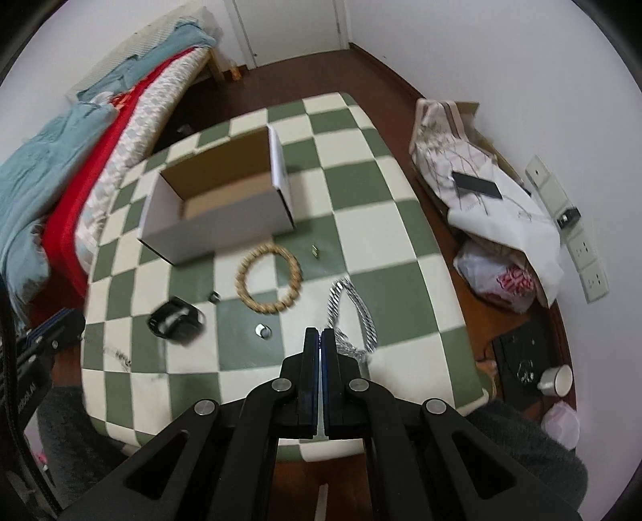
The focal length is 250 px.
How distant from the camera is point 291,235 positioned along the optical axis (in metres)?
0.281

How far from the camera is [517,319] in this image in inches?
22.61

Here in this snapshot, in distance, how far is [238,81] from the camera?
1519mm

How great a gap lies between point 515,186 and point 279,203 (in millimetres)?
702

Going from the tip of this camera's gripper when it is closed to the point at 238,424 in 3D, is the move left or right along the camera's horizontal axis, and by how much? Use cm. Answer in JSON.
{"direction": "left", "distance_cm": 2.4}

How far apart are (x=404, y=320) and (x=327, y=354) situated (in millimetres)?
151

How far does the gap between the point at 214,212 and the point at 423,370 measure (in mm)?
253

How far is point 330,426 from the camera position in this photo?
0.064 meters

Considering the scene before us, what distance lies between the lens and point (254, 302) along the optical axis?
248mm

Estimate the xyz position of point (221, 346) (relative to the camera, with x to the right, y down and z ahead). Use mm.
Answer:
(-104, 78, 240)

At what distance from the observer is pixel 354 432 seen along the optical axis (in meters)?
0.065

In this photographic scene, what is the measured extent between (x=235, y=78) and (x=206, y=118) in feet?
2.229

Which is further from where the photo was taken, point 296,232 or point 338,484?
point 338,484

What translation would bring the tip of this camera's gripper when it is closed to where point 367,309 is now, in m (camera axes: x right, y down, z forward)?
(0.046, -0.001, 0.106)

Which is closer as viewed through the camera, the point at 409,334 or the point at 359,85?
the point at 409,334

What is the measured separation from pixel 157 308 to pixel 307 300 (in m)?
0.184

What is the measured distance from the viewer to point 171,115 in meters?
1.452

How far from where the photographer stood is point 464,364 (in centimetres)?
19.9

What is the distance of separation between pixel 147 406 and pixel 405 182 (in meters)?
0.437

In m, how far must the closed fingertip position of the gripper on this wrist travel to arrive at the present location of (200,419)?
0.080

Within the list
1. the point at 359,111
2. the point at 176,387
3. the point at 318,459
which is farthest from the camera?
the point at 359,111

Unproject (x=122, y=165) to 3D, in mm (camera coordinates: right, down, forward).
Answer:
(-550, -299, 476)

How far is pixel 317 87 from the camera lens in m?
1.241

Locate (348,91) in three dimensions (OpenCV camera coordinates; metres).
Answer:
(0.171, -1.063, 1.168)

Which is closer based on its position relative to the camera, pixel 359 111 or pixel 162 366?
pixel 162 366

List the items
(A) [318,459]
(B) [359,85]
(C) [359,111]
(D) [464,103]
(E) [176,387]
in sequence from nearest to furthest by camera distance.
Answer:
1. (A) [318,459]
2. (E) [176,387]
3. (C) [359,111]
4. (D) [464,103]
5. (B) [359,85]

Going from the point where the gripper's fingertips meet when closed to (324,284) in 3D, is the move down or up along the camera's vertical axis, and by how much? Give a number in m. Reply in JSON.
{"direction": "up", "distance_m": 0.024}
